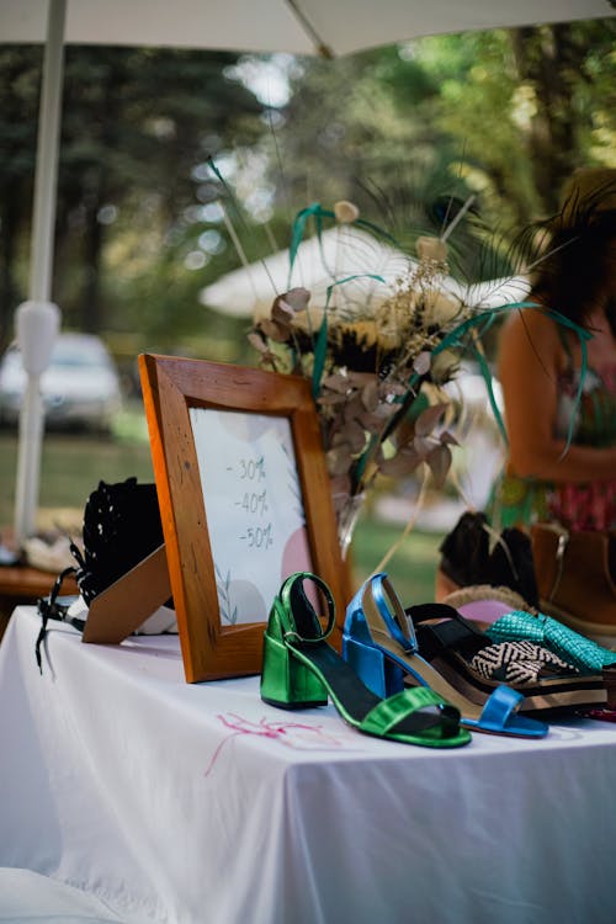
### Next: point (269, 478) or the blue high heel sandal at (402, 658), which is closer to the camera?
The blue high heel sandal at (402, 658)

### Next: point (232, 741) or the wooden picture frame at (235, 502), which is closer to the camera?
Point (232, 741)

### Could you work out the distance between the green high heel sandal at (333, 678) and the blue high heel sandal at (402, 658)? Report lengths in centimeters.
8.1 cm

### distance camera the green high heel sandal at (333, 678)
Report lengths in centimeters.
149.5 cm

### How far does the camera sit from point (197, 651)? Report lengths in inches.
62.4 in

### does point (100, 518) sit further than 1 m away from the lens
Yes

